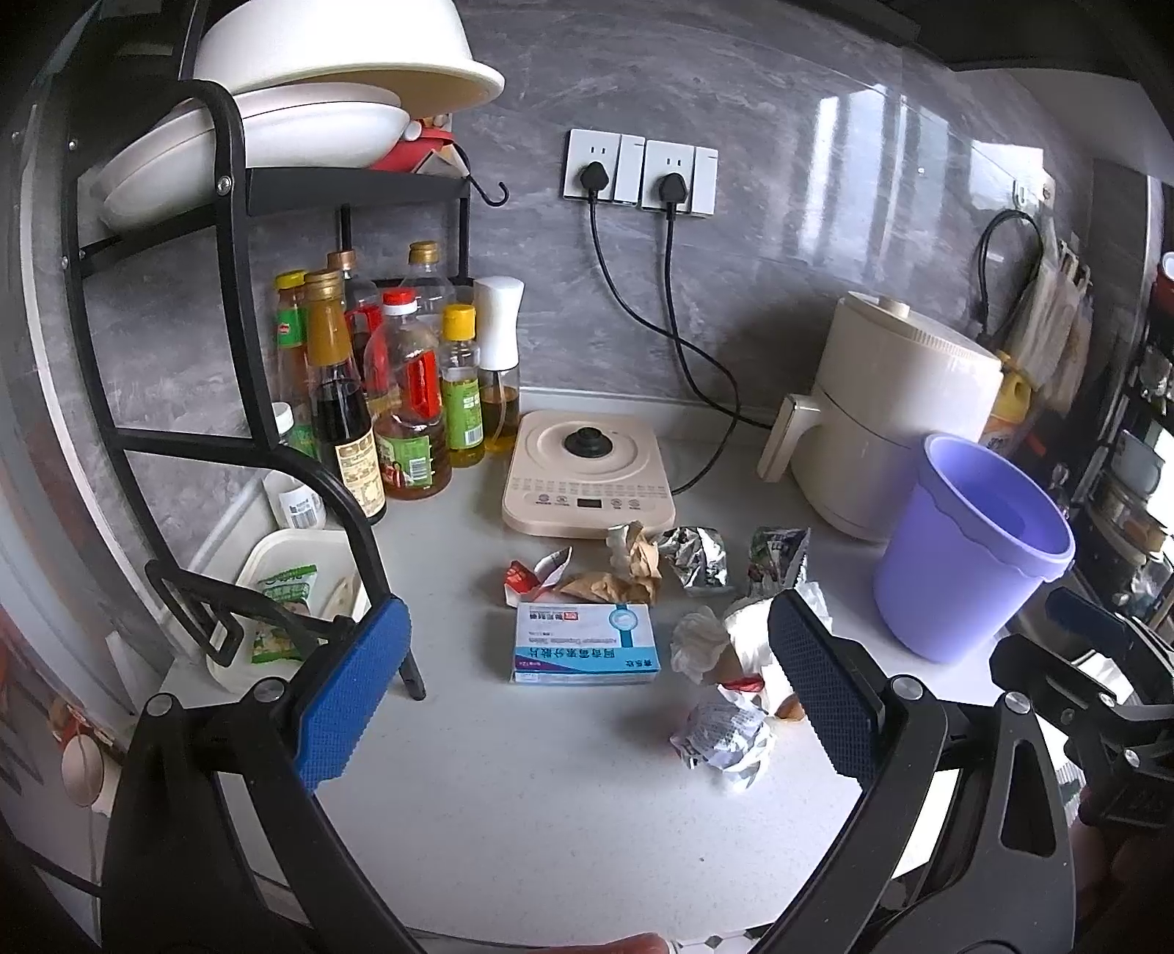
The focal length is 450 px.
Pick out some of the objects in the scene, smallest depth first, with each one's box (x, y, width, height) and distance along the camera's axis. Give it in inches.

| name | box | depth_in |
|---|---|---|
| green snack packet | [251, 564, 67, 99] | 11.7 |
| blue medicine box | [513, 602, 147, 83] | 12.2 |
| white plastic tray | [206, 529, 164, 167] | 12.8 |
| crumpled brown paper | [607, 521, 54, 83] | 13.7 |
| dark soy sauce bottle | [304, 270, 82, 254] | 14.0 |
| crumpled silver foil | [748, 527, 63, 72] | 14.1 |
| white air fryer | [757, 293, 245, 249] | 14.4 |
| crumpled brown paper | [555, 572, 100, 33] | 14.4 |
| crumpled silver foil | [657, 526, 75, 71] | 14.5 |
| red-capped plastic bottle | [365, 288, 87, 212] | 15.5 |
| beige electric kettle base | [503, 411, 172, 128] | 18.8 |

